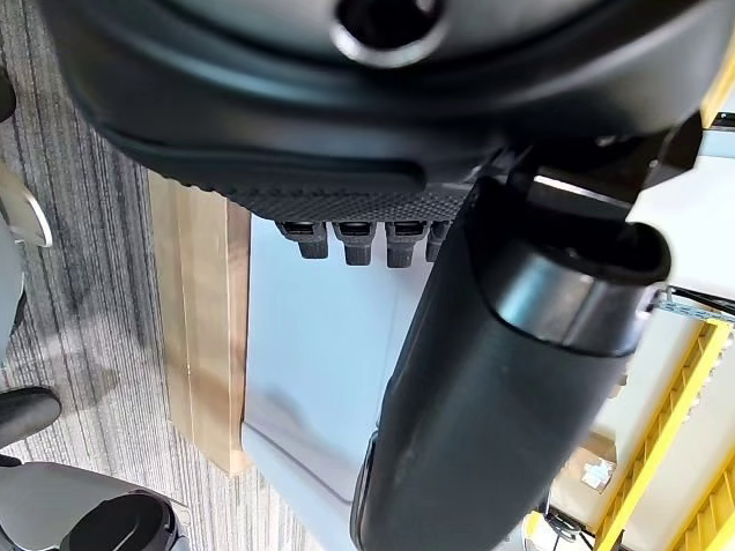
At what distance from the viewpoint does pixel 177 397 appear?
2.280 ft

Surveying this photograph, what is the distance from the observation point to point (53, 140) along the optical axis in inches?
20.22

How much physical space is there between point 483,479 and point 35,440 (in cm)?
80.5

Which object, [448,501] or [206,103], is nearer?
[206,103]

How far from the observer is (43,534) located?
313 millimetres

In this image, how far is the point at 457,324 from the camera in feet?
0.196

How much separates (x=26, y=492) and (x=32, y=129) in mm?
454

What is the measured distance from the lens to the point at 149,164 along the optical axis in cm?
6.3

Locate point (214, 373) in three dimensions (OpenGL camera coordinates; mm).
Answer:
(-237, -153, -551)

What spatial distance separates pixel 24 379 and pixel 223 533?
718 mm

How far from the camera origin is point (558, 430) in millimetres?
60

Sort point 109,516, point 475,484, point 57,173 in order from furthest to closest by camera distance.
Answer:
point 57,173 → point 109,516 → point 475,484

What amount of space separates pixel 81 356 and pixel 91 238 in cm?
20.1

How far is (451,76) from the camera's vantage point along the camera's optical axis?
0.041 metres

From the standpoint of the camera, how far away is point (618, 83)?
3.9 centimetres

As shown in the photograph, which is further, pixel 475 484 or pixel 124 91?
pixel 475 484

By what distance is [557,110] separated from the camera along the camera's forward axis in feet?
0.140

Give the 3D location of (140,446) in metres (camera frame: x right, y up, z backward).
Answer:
(-0.456, -0.345, -0.714)

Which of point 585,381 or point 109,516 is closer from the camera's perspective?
point 585,381

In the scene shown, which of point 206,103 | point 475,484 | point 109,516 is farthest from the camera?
point 109,516

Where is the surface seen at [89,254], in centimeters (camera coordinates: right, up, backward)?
(-43.8, 3.2, -57.5)

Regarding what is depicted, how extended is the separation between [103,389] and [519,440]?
30.74 inches

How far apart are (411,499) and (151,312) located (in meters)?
0.714
